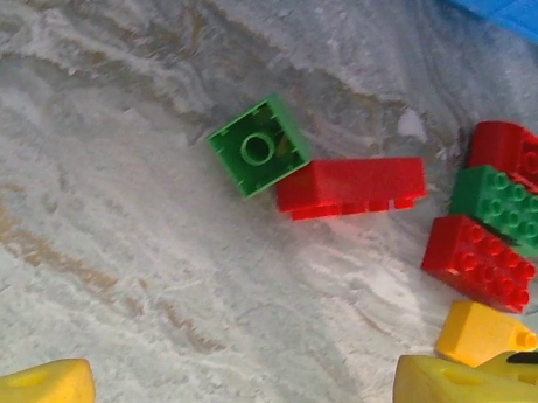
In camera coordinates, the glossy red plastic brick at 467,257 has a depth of 237 millimeters.
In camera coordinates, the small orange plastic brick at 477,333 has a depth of 241 millimeters.
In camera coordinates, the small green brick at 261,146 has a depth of 197 millimeters.
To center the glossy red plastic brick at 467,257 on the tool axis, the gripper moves 118 millimeters to the right and 53 millimeters down.
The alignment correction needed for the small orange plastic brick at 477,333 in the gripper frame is 126 millimeters to the right and 91 millimeters down.
